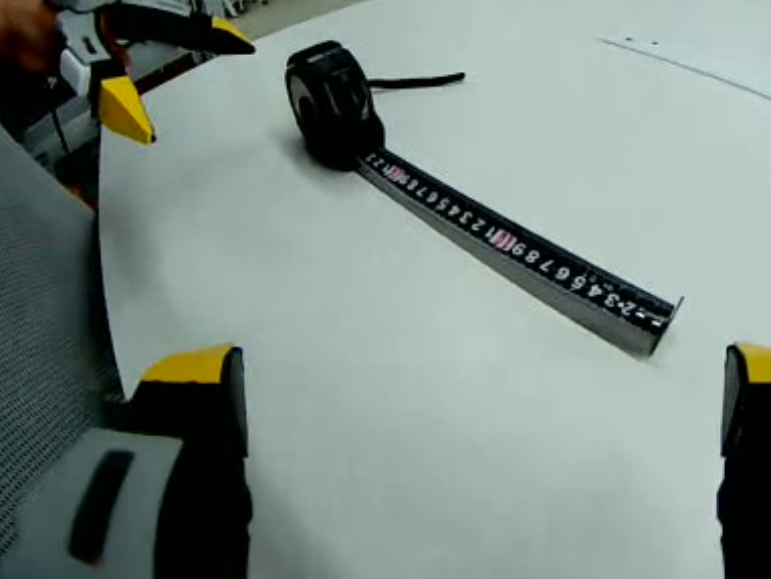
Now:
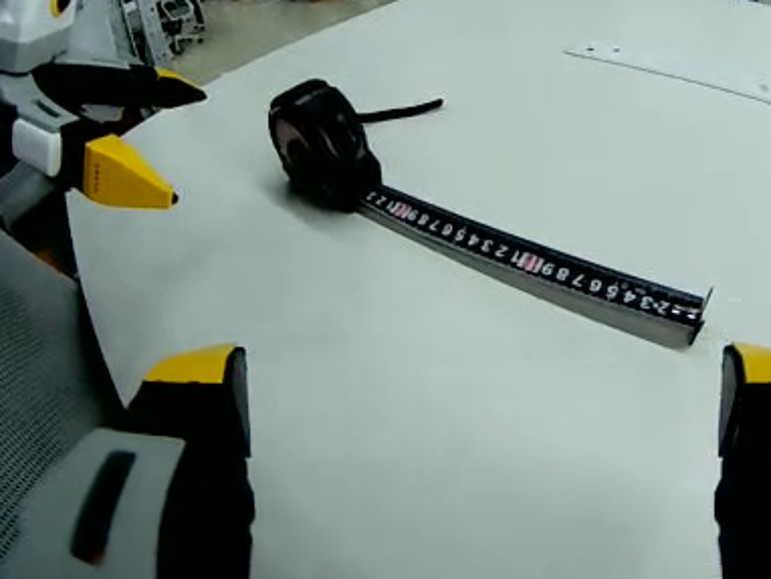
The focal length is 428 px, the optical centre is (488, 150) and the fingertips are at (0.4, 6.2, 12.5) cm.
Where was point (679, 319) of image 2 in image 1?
[642, 324]
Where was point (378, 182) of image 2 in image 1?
[380, 145]
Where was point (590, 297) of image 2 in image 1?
[556, 286]
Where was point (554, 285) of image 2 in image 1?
[523, 268]
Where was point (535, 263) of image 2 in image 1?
[508, 241]
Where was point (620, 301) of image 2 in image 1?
[585, 295]
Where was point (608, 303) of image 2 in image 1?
[573, 295]
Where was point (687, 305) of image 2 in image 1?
[654, 311]
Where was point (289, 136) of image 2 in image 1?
[300, 92]
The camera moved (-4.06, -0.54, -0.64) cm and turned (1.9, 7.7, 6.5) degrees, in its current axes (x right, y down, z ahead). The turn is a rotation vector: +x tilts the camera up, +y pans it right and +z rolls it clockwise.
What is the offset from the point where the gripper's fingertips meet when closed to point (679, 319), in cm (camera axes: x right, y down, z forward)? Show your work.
In image 1: (642, 324)
Lens distortion: too large to triangulate
Estimated depth ≈ 19.0 cm
Right of the camera ≈ 9.8 cm
Down from the camera ≈ 8.6 cm
From the fingertips = (right, down, depth) - fingertips = (9.8, 8.6, 19.0) - (0.4, 6.2, 12.5) = (9.4, 2.4, 6.5) cm
Between the fingers? no
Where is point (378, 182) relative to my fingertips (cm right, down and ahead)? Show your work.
In image 1: (380, 145)
Lens distortion: small
Without the rotation = (380, 145) rotated by (-1.9, -7.7, -6.5) degrees = (317, 175)
Parallax in x = 317 - 378 = -61 px
Pixels from centre = 317 - 488 = -171 px
Depth = (focal length × move right - pixels from centre × move ahead) / parallax = (428 × (-4.06) - (-171) × (-0.64)) / (-61) = (-1737.68 - 109.44) / (-61) = -1847.12 / (-61) = 30.3 cm
Right of the camera ≈ -8.0 cm
Down from the camera ≈ 2.3 cm
From the fingertips = (right, down, depth) - fingertips = (-8.0, 2.3, 30.3) - (0.4, 6.2, 12.5) = (-8.4, -3.9, 17.8) cm
Between the fingers? no
